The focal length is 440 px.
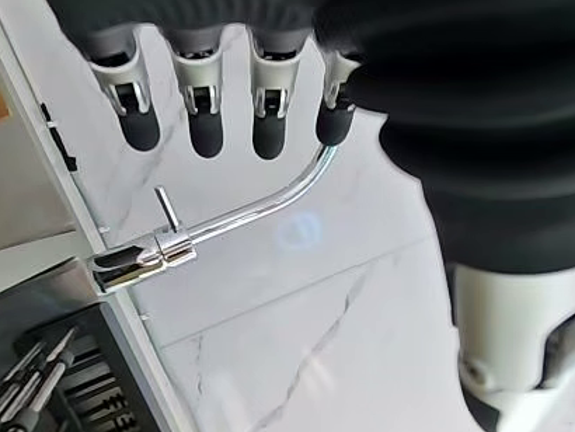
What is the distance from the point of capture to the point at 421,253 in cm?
61.9

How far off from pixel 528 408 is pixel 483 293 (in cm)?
2.6

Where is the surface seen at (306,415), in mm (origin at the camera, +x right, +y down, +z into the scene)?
(26, 275, 573)

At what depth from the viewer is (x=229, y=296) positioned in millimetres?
558

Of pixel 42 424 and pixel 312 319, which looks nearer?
pixel 42 424

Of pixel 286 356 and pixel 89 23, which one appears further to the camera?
pixel 286 356

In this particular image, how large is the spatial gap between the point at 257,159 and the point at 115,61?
0.444 m

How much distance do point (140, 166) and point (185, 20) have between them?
0.495 m

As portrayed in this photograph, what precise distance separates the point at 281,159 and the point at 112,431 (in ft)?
1.214

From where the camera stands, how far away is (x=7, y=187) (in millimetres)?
405

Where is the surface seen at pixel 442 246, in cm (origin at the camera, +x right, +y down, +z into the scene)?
(2.5, 0.5, 7.1)

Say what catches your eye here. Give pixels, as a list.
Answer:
- tap (223, 227)

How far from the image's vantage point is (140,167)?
54.2 cm

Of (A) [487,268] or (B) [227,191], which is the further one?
(B) [227,191]

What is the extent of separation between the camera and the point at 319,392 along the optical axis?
22.78 inches

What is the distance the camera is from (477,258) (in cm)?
6.6

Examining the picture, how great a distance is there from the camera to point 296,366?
0.574m

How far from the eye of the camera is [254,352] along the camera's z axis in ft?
1.841
